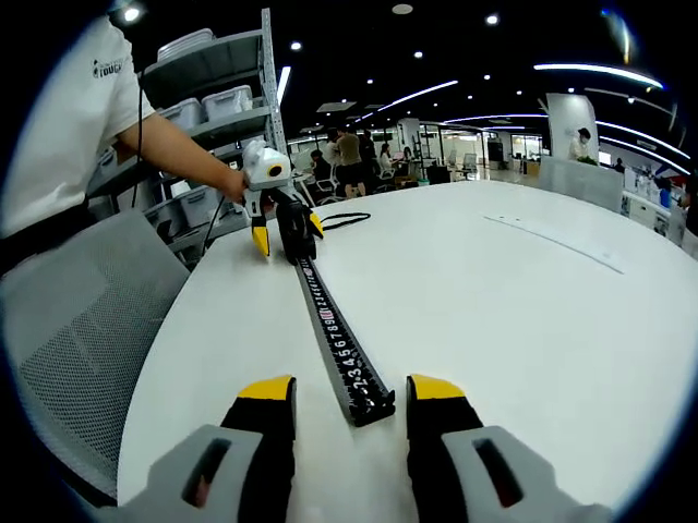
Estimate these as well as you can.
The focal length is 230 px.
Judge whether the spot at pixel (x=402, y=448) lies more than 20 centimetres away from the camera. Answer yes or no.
no
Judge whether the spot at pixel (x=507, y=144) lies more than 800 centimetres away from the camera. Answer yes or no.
no
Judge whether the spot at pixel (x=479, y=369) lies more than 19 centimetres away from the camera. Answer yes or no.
no
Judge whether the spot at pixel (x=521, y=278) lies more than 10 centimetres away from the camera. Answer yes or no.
yes
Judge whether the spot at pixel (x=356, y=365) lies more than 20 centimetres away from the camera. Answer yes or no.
no
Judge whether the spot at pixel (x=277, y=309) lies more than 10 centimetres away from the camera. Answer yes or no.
yes
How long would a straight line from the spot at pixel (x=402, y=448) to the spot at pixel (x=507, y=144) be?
722.7 centimetres
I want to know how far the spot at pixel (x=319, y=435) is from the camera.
10.5 centimetres
